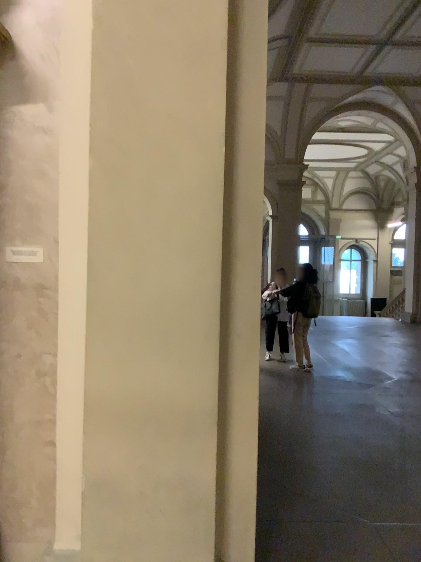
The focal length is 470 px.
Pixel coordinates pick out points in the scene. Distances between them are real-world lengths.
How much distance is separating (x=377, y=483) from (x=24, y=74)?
3459 millimetres

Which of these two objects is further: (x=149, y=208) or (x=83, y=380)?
(x=83, y=380)

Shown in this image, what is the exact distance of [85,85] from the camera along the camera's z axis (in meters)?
1.96

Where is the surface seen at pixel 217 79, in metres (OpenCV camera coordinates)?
(0.02, -0.80, 1.86)

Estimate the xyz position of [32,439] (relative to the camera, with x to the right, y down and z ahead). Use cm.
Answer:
(-87, 77, 226)

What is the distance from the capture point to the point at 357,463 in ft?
12.4

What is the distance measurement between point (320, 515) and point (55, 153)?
2632mm

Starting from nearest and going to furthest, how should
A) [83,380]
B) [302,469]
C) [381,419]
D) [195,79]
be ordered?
[195,79] → [83,380] → [302,469] → [381,419]

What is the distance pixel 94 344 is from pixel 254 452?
879 millimetres

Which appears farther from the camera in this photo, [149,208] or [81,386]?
[81,386]

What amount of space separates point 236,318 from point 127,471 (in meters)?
0.78

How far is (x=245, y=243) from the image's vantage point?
2.06m

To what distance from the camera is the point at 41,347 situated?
2252mm

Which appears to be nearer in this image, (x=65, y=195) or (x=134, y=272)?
(x=134, y=272)

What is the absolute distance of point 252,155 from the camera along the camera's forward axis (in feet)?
6.72

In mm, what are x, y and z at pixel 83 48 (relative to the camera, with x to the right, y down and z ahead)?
(-554, -998, 2018)

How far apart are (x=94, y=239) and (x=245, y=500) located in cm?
133

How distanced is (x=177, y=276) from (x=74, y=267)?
523 mm

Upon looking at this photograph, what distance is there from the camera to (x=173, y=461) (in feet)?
6.26

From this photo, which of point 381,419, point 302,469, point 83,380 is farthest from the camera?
point 381,419

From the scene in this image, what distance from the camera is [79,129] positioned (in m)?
2.05

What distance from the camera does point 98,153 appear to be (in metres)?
1.85

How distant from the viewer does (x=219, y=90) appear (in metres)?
1.87
